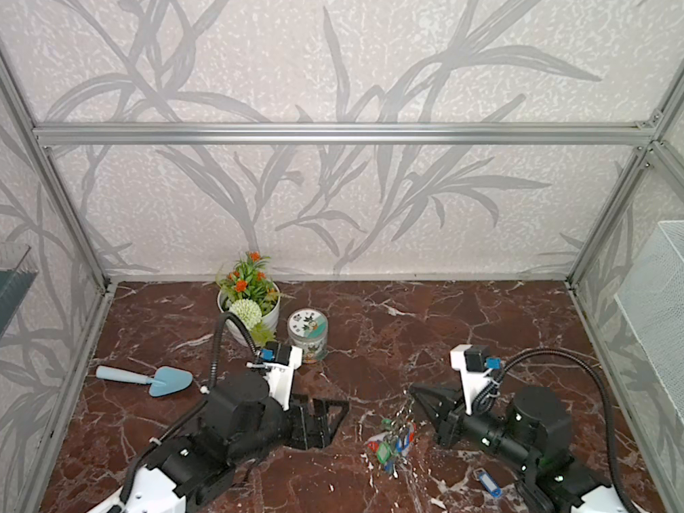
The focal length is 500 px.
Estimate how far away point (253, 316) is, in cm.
97.0
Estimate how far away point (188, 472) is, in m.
0.556
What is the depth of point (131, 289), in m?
1.228
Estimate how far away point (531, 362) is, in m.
1.082
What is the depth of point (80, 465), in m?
0.929
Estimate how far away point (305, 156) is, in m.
1.036
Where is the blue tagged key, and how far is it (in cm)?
(484, 478), 91.1 cm
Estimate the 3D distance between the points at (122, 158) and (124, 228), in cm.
18.9
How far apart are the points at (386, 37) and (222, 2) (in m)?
0.282
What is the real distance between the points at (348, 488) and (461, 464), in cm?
21.8
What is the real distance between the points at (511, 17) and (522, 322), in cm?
62.9
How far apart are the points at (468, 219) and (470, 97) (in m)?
0.295
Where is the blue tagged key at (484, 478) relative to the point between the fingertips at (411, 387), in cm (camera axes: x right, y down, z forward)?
15.8, 18.3, 13.2
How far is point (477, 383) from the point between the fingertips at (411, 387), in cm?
12.1
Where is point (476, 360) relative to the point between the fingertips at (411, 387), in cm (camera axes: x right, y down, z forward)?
6.7, -5.1, -11.3
